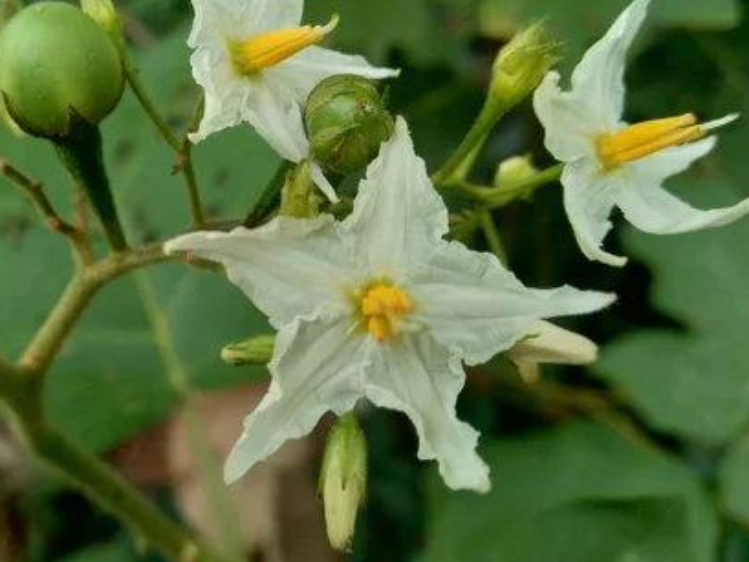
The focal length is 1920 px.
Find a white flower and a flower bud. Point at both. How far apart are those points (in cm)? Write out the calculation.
White flower: at (376, 313), depth ~ 16.3 cm
Flower bud: at (343, 480), depth ~ 16.2 cm
Gap across the image ~ 1.4 cm
Depth gap = 16.3 - 16.2 = 0.1 cm
Total distance = sqrt(gap across the image**2 + depth gap**2) = sqrt(1.4**2 + 0.1**2) = 1.4 cm
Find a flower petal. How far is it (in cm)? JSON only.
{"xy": [486, 302], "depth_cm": 16.2}
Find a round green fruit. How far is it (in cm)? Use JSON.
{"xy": [55, 70], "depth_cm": 15.6}
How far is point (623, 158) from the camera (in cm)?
17.3
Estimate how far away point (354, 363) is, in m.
0.16
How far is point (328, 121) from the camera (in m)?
0.16
